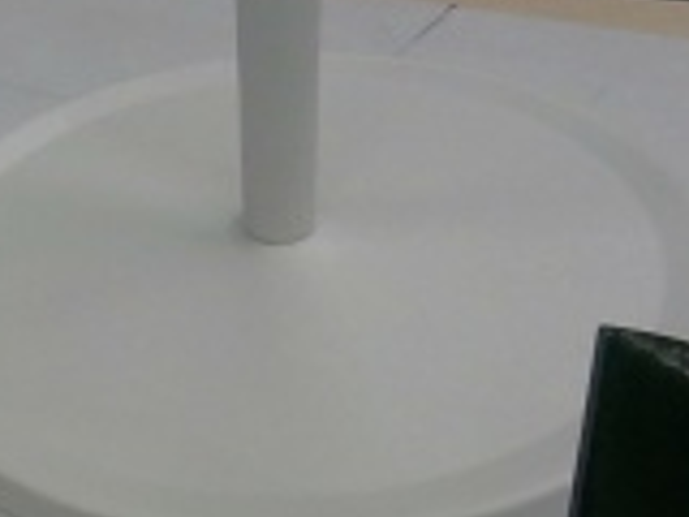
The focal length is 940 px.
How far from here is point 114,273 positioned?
0.230 meters

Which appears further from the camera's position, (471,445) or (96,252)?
(96,252)

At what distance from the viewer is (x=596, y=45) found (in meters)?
0.364

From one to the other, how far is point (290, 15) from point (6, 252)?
9.4 centimetres

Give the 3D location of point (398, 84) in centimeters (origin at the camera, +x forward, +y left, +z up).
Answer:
(31.6, -1.5, 5.5)

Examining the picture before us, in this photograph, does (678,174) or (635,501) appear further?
(678,174)

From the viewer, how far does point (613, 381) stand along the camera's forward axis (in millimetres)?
100

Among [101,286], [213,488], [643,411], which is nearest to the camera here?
[643,411]

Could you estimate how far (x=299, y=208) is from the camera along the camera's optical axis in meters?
0.239

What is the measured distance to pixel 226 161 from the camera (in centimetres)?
27.6

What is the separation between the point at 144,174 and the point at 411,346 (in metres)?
0.102

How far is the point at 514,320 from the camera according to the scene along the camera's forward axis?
0.219 meters

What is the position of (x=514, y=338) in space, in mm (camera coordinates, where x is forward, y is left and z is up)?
(214, -35, -18)

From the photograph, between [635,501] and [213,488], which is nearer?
[635,501]

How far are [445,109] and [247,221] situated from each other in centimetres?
8.7

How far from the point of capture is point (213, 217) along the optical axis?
0.826ft

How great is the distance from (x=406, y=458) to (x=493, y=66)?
0.659 ft

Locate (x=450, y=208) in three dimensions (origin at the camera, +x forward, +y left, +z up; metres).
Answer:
(0.257, -0.026, 0.012)

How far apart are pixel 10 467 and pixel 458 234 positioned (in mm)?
126

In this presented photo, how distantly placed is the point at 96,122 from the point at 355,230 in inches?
3.96

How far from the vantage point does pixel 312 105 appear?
22.8 cm

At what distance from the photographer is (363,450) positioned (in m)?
0.185

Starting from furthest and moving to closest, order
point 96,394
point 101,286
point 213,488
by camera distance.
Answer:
point 101,286
point 96,394
point 213,488
